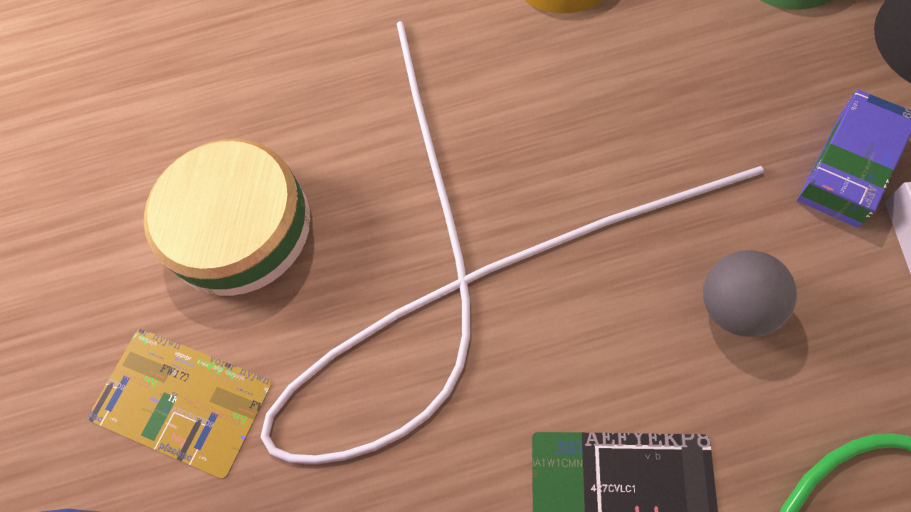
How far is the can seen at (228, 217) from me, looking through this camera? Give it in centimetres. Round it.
38 centimetres
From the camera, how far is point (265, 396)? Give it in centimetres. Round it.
37 centimetres
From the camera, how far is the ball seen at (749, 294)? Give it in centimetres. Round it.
33 centimetres
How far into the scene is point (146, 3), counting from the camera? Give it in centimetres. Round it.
49 centimetres
